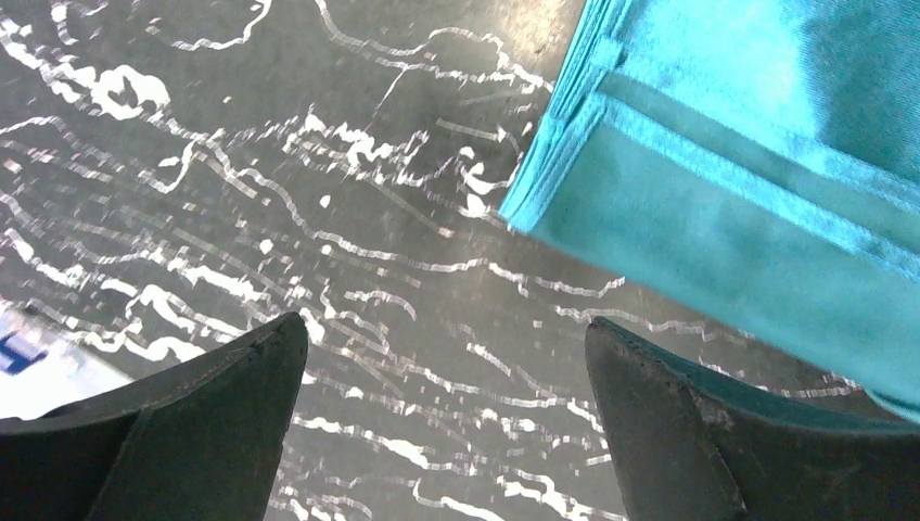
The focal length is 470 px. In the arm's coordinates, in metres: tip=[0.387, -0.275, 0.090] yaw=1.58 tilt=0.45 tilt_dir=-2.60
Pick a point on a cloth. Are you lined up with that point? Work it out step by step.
Cloth: pixel (717, 178)
Going straight down, the gripper lands at: (485, 229)
Gap right in the picture ≈ 0.087 m
Gap up in the picture ≈ 0.033 m
Picture right, in the arm's axes = (cos(yaw), sin(yaw)) = (cos(1.58), sin(1.58)) = (-0.009, 1.000)
Picture up, in the arm's axes = (-sin(yaw), cos(yaw)) = (-1.000, -0.009)
Move = gap right · picture right + gap up · picture up = 0.087 · (-0.009, 1.000) + 0.033 · (-1.000, -0.009) = (-0.034, 0.087) m
New position = tip + move = (0.387, -0.275) + (-0.034, 0.087) = (0.353, -0.188) m
Length of the move = √((-0.034)² + 0.087²) = 0.093 m
Lined up (within 0.02 m)? 0.093 ≥ 0.02, so no
